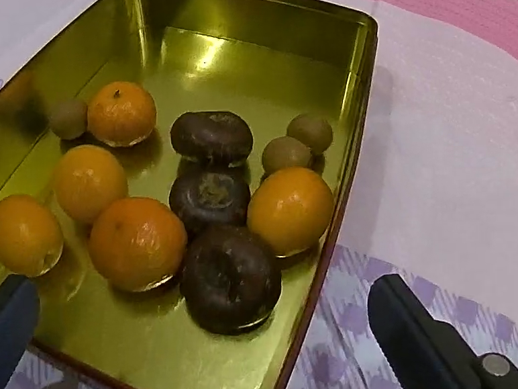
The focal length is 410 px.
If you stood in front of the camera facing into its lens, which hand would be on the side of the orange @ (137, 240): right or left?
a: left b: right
b
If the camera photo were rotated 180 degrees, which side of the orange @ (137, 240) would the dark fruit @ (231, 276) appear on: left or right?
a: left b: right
a
